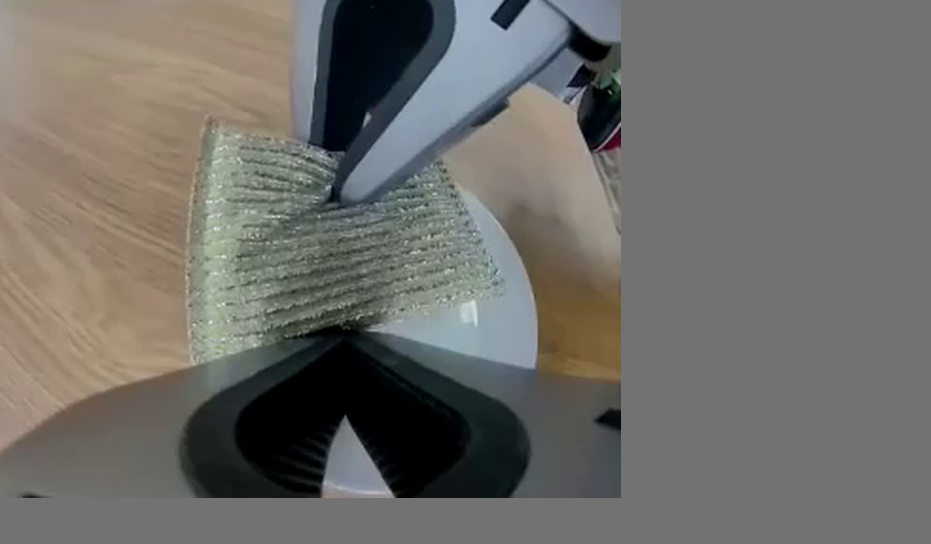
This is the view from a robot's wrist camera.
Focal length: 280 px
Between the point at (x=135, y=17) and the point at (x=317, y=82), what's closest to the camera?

The point at (x=317, y=82).

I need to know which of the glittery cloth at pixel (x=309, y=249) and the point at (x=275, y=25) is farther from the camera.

The point at (x=275, y=25).

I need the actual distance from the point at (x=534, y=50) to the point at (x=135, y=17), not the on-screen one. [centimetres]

About 31.4 cm.

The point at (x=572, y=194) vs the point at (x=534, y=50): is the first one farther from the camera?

Yes.

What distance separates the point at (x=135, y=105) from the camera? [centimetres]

About 15.7 cm.

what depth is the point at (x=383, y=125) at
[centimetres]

About 8.9 cm.

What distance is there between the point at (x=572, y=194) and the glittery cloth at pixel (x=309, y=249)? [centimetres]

About 24.7 cm.

